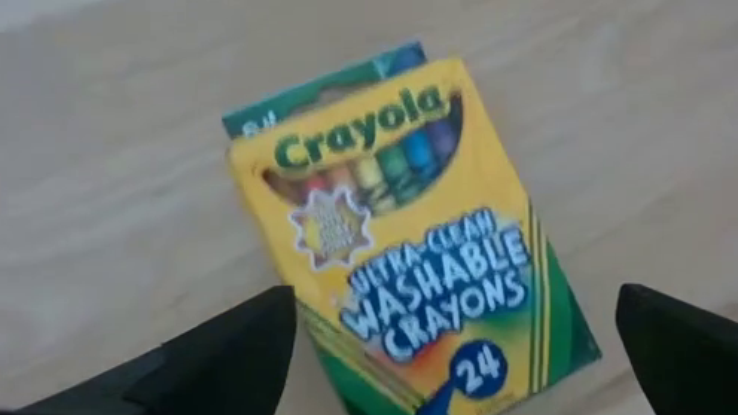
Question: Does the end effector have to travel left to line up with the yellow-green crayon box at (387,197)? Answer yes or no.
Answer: yes

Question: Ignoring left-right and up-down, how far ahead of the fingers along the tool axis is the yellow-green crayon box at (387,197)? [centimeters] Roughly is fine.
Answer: 3 cm

